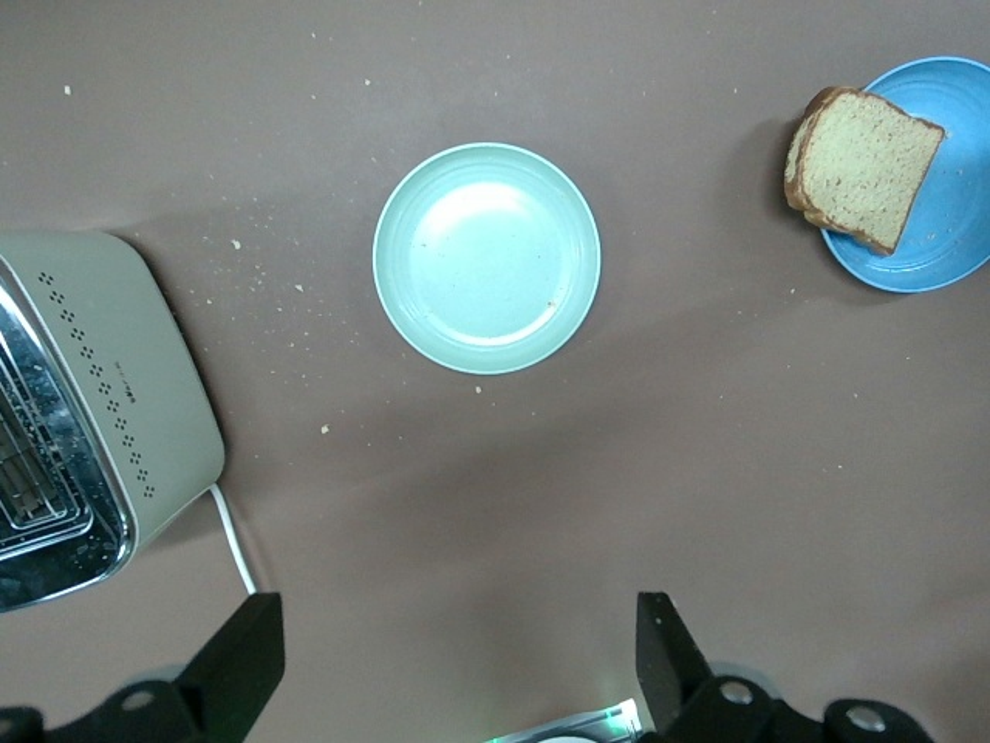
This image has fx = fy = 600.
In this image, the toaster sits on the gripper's left.
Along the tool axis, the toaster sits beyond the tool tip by 23.4cm.
